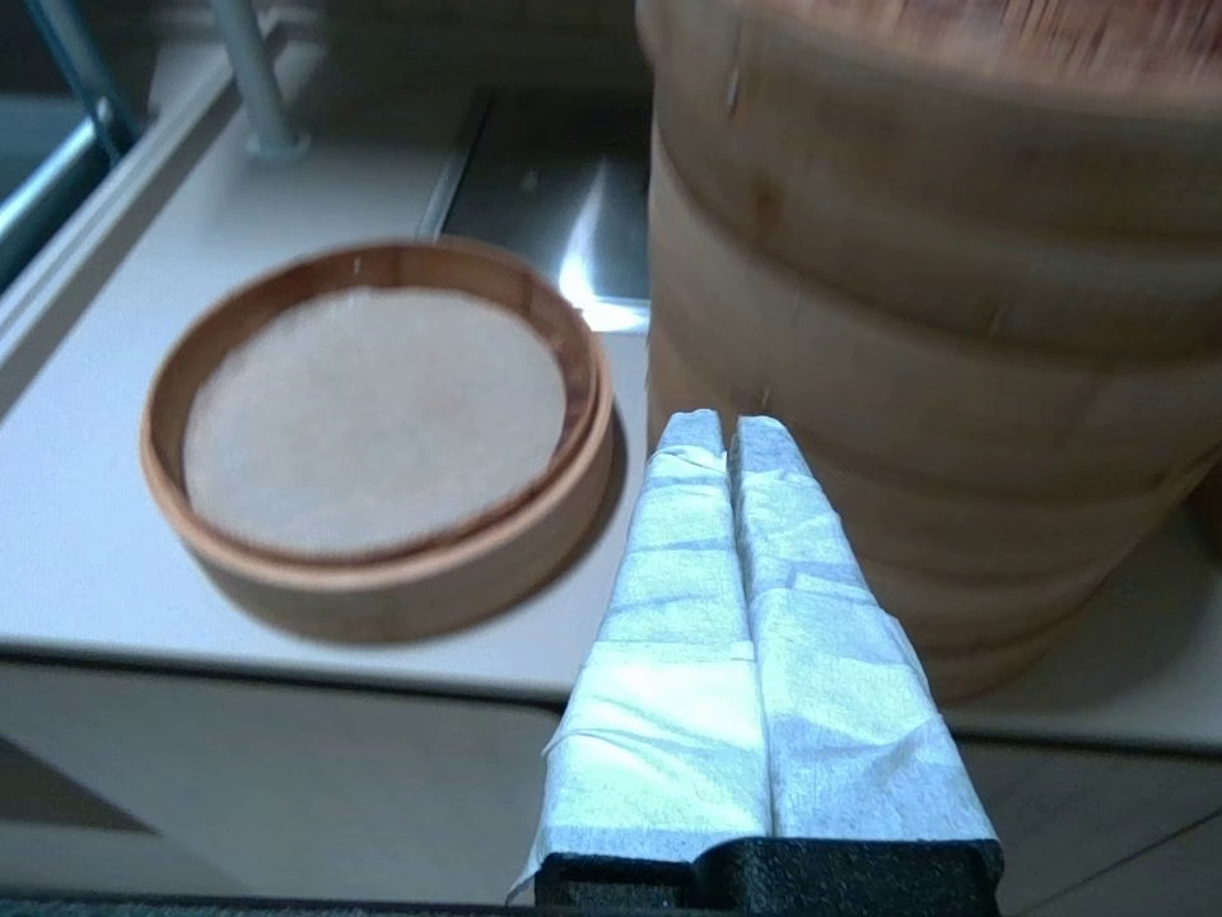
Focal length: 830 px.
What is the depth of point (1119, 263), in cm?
21.7
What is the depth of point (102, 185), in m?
0.673
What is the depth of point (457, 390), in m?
0.520
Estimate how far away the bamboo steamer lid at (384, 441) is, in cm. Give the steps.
Real size: about 25.0 cm
Endpoints: (140, 455), (610, 430)
Size in the image = sqrt((610 - 140)^2 + (455 - 430)^2) = 471 px
Depth = focal length * real size / size in the image = 830 * 25.0 / 471 = 44.1 cm
